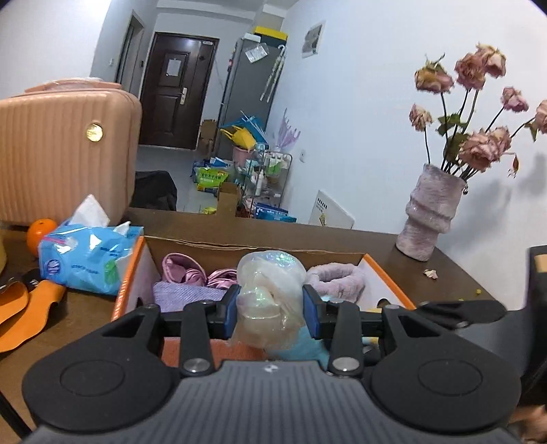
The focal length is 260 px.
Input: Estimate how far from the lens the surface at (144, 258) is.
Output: Approximately 259 mm.
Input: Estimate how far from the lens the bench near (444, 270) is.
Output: Approximately 569 mm.
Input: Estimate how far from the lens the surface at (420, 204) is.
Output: Approximately 542 mm.
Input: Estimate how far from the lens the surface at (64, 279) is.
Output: Approximately 229 mm.
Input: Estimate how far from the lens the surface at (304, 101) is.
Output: Approximately 1870 mm.
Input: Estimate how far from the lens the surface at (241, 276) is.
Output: Approximately 149 mm.
